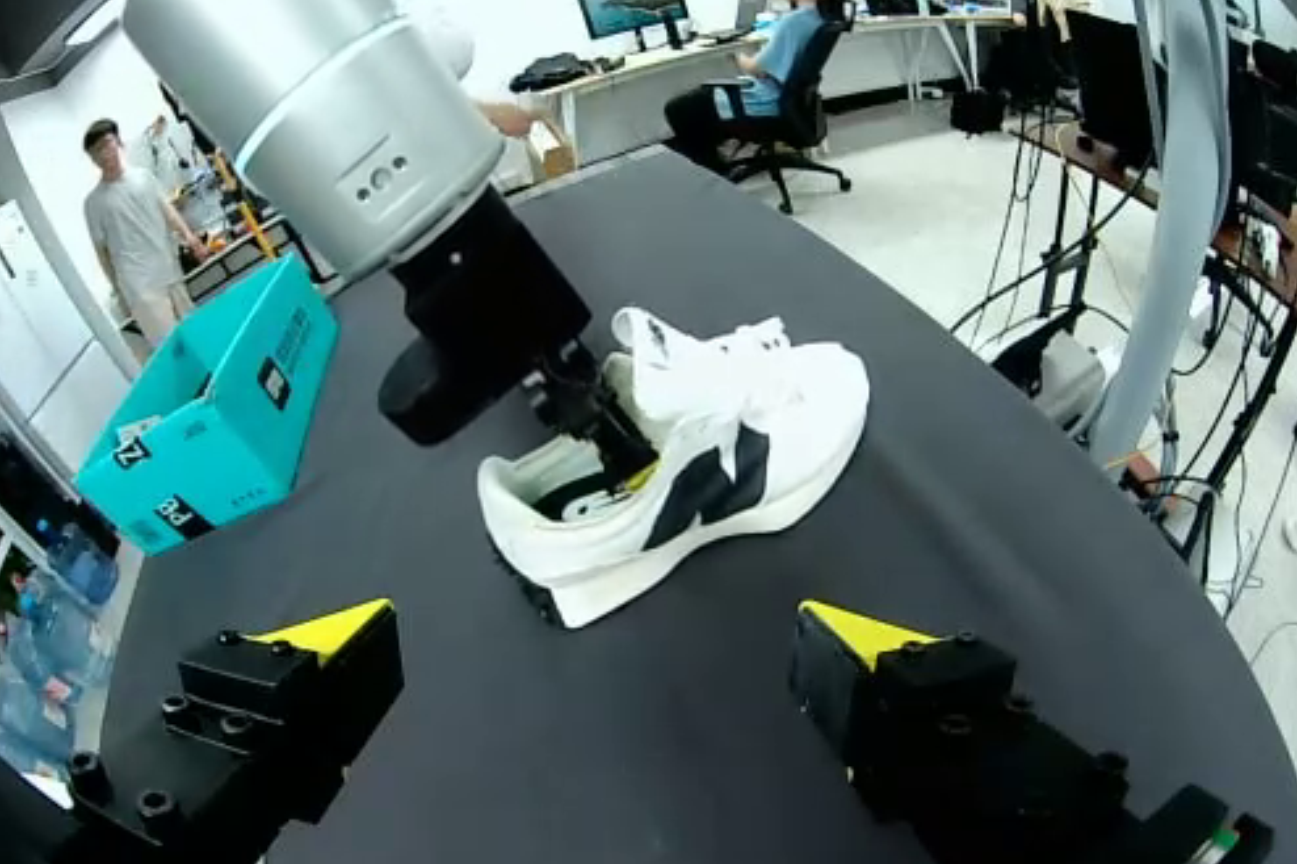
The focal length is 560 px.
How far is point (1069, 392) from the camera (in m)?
0.817
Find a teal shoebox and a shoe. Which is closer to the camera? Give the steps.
Teal shoebox: pixel (203, 439), depth: about 47.6 cm
Shoe: pixel (752, 416), depth: about 34.1 cm
Comparison: 34.1 < 47.6
Closer to the camera: shoe
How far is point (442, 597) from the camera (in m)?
0.395
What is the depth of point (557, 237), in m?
0.836
